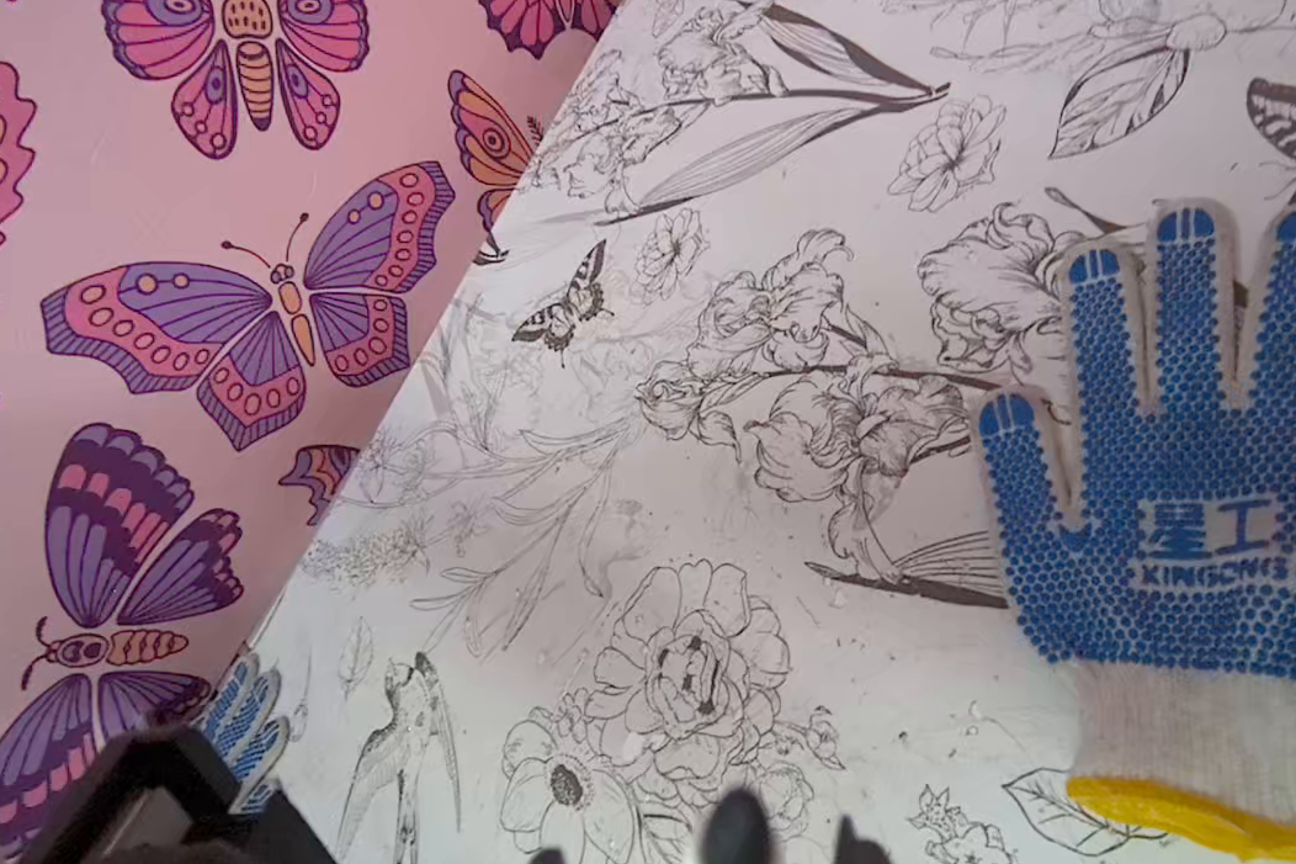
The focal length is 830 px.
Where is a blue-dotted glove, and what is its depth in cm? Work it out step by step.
Pixel: (1161, 584)
Edges: (1162, 215), (1166, 829)
Size in pixels = √((1166 − 1162)² + (829 − 215)²) = 614 px
Real size ≈ 21.6 cm
Depth = focal length × real size ÷ size in pixels = 830 × 21.6 ÷ 614 = 29.2 cm
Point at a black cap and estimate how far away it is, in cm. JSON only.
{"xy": [734, 852], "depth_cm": 8.0}
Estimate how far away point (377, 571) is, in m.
0.56
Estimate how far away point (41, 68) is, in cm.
51.1
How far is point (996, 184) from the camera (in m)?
0.40
